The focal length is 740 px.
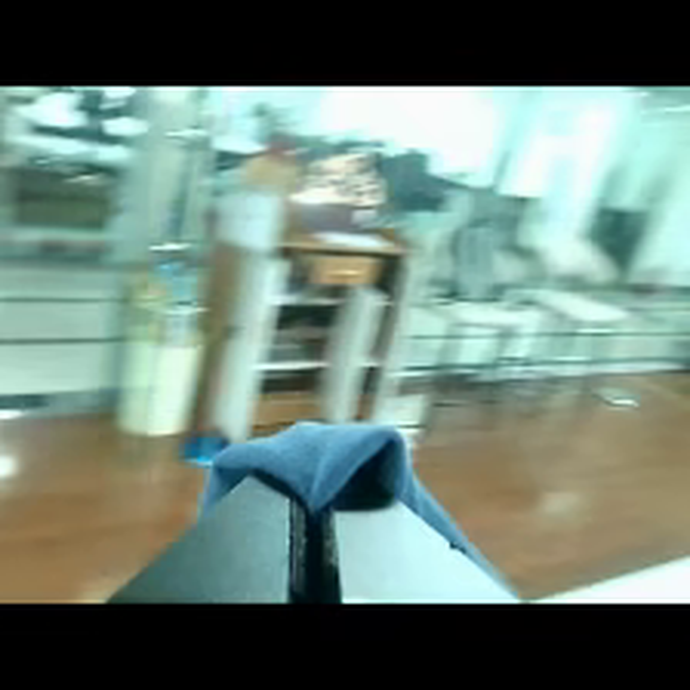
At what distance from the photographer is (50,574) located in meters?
2.222

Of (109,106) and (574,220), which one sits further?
(574,220)

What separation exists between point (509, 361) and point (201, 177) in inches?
90.07

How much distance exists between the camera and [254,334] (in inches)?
118.25

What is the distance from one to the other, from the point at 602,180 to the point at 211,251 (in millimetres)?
2318

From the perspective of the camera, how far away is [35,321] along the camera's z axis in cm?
299.6

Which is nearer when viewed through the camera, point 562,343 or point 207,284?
point 207,284

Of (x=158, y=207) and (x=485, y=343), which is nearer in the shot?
(x=158, y=207)

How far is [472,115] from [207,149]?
1306mm

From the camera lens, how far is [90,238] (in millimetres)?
2892

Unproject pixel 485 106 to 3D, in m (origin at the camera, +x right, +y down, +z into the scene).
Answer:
(0.756, -1.161, 3.420)

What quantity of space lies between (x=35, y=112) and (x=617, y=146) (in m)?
2.940

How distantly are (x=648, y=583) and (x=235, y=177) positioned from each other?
7.027 ft

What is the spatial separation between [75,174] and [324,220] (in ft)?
3.480

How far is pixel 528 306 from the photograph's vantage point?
13.807 ft

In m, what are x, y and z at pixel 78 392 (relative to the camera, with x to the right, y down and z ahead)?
(-1.054, 0.155, 3.210)

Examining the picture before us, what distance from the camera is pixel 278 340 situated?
3.400 metres

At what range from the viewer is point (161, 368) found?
3.025 m

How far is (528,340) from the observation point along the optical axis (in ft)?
14.315

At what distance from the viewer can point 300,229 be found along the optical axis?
3.221m

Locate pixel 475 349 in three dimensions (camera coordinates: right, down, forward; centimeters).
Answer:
(87.9, -4.2, 422.1)
